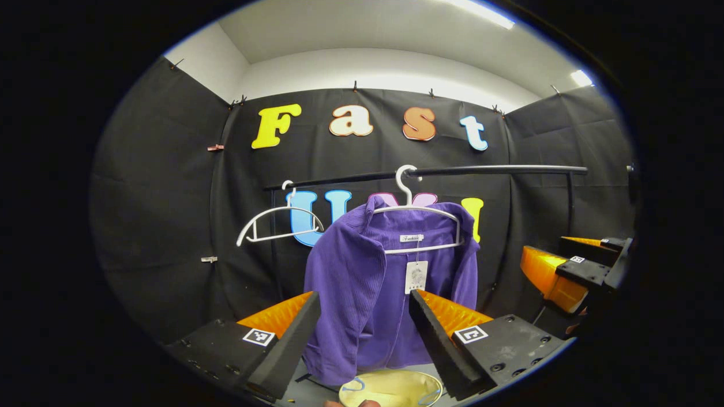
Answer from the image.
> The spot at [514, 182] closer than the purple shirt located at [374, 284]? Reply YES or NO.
NO
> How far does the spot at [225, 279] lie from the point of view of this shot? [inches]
32.3 inches
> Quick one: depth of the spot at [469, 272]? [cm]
36.8 centimeters
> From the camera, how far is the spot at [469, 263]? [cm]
36.2 centimeters
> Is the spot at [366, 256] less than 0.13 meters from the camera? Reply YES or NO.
NO
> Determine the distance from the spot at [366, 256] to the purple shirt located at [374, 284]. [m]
0.067 meters
